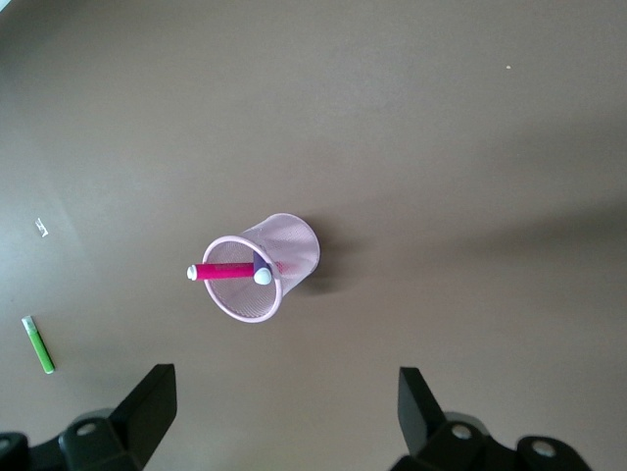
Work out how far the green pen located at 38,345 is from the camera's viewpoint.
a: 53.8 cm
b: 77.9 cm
b

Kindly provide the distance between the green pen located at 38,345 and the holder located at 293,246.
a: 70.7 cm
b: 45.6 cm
a

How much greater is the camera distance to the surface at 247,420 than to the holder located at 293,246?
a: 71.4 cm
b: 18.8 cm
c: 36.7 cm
b

